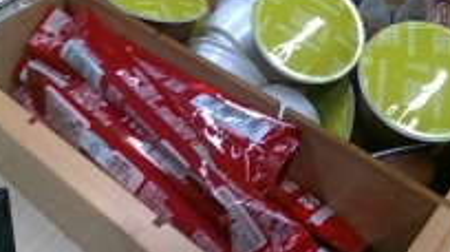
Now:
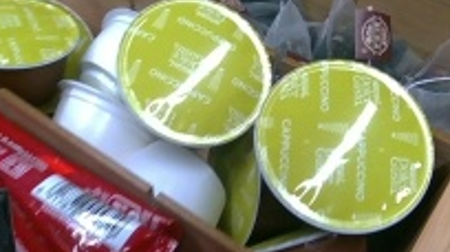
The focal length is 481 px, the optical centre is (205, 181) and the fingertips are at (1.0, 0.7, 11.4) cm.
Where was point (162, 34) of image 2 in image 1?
out of view
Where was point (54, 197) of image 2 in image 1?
[207, 106]
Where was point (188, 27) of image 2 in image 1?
out of view
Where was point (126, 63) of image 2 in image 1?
[258, 18]
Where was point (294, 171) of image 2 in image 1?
[387, 95]
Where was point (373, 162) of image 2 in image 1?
[447, 93]
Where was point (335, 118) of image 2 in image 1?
[419, 60]
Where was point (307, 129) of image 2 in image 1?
[398, 67]
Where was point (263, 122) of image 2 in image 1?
[365, 61]
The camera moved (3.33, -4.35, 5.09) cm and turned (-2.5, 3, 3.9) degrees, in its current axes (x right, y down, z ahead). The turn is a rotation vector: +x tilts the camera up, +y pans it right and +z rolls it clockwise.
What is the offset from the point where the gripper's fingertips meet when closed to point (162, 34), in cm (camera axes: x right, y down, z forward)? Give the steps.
Match in image 1: out of view, so can't triangulate
Depth ~ 16.2 cm
Right of the camera = (x - centre x) * depth / focal length = (162 - 205) * 16.2 / 481 = -1.4 cm
Down from the camera = (y - centre y) * depth / focal length = (34 - 181) * 16.2 / 481 = -5.0 cm
From the fingertips = (right, down, depth) - fingertips = (-1.4, -5.0, 16.2) - (1.0, 0.7, 11.4) = (-2.4, -5.7, 4.8) cm
Would the fingertips close on that exact spot? no
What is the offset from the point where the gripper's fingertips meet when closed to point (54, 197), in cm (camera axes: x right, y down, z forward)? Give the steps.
Match in image 1: (207, 106)
Lens distortion: small
Corrected for the turn = (207, 106) rotated by (2.5, -3, -3.9) degrees = (176, 85)
Disparity in x = 176 - 54 = 122 px
Pixels from centre = 176 - 205 = -29 px
Depth = (focal length * move right - pixels from centre * move ahead) / disparity = (481 * 3.33 - (-29) * 5.09) / 122 = (1601.73 - (-147.61)) / 122 = 1749.34 / 122 = 14.3 cm
Right of the camera = (x - centre x) * depth / focal length = (54 - 205) * 14.3 / 481 = -4.5 cm
Down from the camera = (y - centre y) * depth / focal length = (197 - 181) * 14.3 / 481 = 0.5 cm
From the fingertips = (right, down, depth) - fingertips = (-4.5, 0.5, 14.3) - (1.0, 0.7, 11.4) = (-5.5, -0.2, 2.9) cm
Would the fingertips close on that exact spot? no
